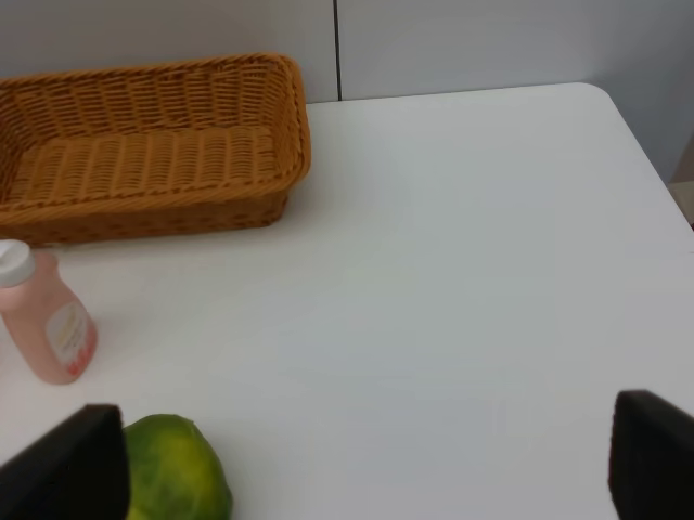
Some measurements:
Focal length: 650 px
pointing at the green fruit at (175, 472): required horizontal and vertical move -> Roughly 9.2 centimetres to the left and 15.5 centimetres down.
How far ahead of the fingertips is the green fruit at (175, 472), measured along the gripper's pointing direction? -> 17.4 centimetres forward.
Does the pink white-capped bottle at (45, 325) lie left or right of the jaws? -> Left.
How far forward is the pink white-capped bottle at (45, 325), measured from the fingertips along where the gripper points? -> Roughly 26.6 centimetres ahead of the tips.
